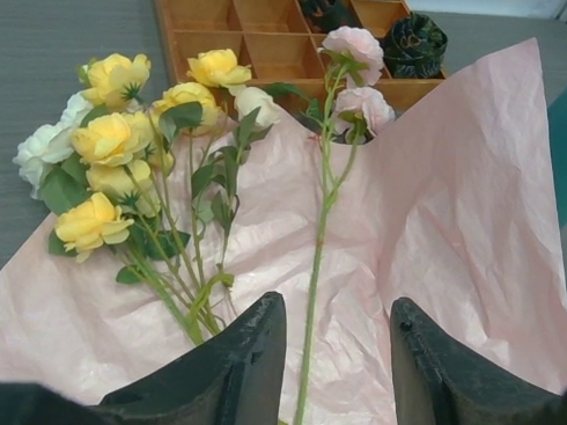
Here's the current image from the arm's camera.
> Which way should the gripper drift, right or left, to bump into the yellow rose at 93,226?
left
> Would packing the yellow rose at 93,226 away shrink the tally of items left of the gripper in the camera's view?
yes
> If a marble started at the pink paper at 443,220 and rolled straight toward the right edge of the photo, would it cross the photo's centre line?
no
